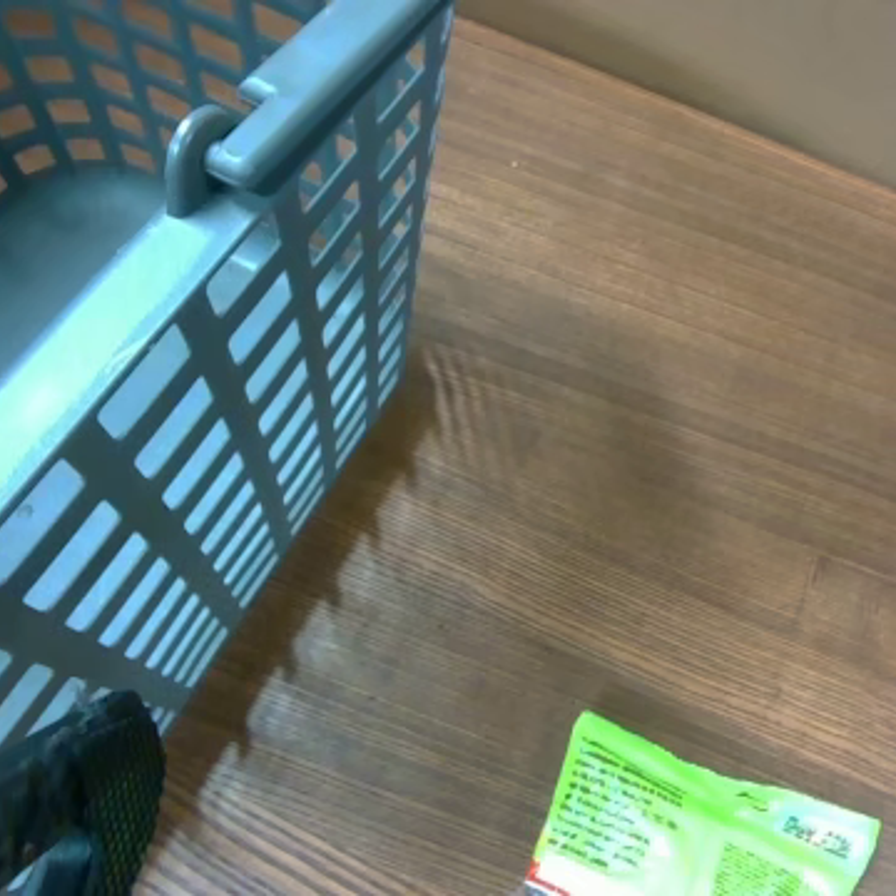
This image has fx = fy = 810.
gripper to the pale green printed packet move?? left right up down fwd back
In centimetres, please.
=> right 4.1, down 22.4, forward 16.6
